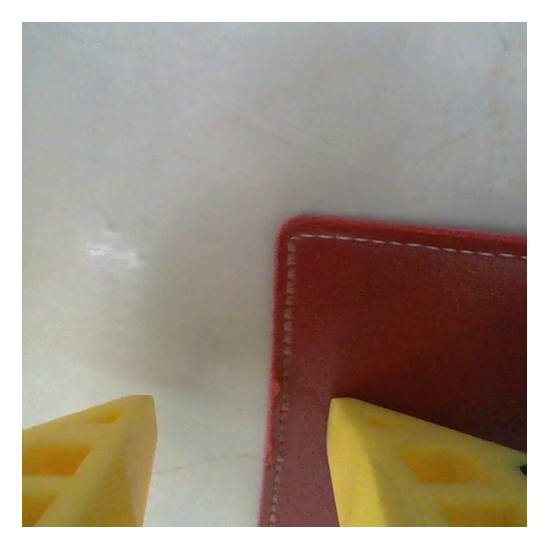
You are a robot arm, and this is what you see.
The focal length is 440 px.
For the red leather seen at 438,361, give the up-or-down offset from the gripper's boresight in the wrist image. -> up: 1.6 cm
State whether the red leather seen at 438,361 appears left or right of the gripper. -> right
